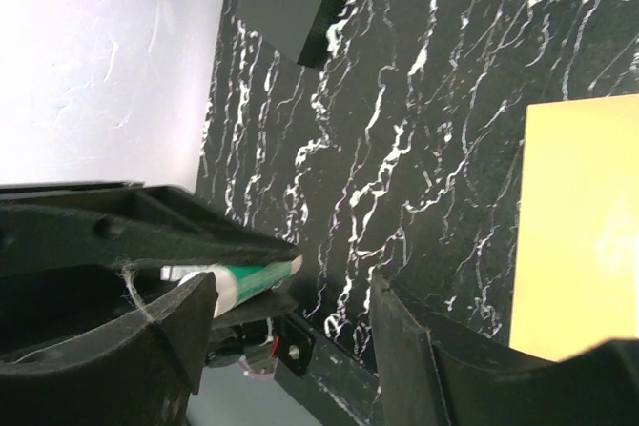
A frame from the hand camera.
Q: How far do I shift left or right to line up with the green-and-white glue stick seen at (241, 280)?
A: 21 mm left
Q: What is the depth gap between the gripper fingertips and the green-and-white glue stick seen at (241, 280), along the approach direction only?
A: 12 mm
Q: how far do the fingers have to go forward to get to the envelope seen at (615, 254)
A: 102 mm
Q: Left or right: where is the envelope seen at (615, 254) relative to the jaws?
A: right
